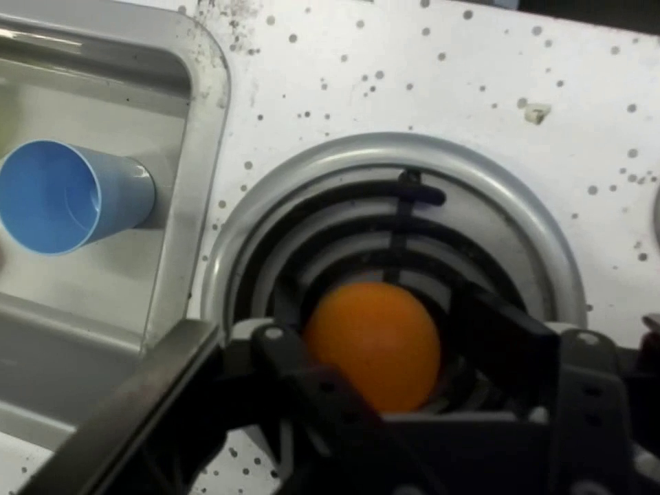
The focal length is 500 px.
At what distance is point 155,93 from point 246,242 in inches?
5.00

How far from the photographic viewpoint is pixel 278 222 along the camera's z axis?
0.181 metres

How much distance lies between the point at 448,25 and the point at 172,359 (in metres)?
0.146

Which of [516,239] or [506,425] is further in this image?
[516,239]

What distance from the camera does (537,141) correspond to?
0.181 metres

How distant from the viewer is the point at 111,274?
10.90 inches

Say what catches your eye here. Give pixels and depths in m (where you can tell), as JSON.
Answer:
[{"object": "orange toy", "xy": [377, 337]}, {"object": "stove burner", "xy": [390, 146], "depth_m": 0.178}]

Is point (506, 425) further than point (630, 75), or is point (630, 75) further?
point (630, 75)

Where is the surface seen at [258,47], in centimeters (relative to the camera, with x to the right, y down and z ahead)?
(-2.7, -7.5, 18.8)

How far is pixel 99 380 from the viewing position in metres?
0.249

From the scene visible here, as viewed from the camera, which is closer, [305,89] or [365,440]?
[365,440]

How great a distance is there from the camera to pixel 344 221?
7.00 inches

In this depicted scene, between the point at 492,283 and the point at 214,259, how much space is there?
100mm

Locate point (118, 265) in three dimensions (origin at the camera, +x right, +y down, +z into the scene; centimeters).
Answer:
(-11.9, 1.0, 27.6)

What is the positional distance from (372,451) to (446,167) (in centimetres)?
12.0

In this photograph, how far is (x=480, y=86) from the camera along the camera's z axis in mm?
181

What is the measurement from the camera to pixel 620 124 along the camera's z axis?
177 mm

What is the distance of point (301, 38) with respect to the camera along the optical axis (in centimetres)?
18.6
